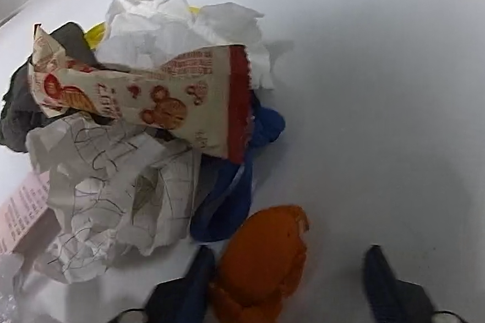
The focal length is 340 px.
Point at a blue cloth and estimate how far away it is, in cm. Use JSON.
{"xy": [224, 210], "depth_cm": 13.4}
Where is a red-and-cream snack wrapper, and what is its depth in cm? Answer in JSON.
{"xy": [196, 96], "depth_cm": 10.9}
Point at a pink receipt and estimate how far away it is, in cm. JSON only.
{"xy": [22, 210], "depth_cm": 13.4}
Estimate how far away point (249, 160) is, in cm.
14.0
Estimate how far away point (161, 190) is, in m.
0.114
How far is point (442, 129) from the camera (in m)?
0.159
